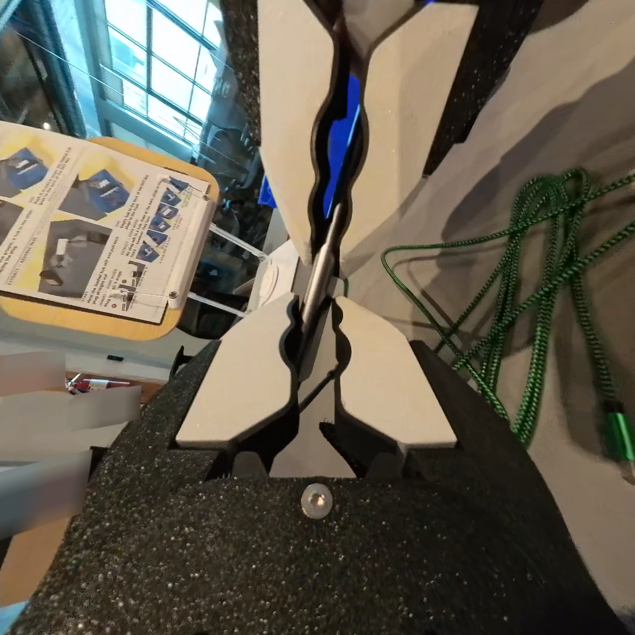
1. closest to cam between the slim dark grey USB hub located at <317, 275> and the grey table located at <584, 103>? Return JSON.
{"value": "slim dark grey USB hub"}
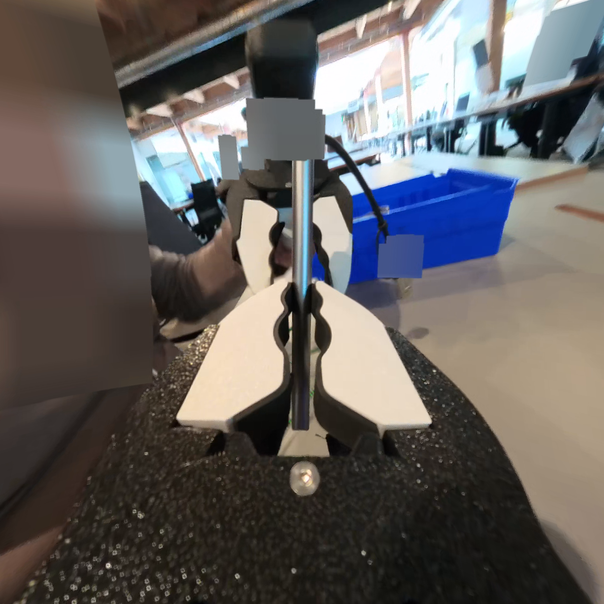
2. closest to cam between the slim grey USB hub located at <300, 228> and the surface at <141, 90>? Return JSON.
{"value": "slim grey USB hub located at <300, 228>"}
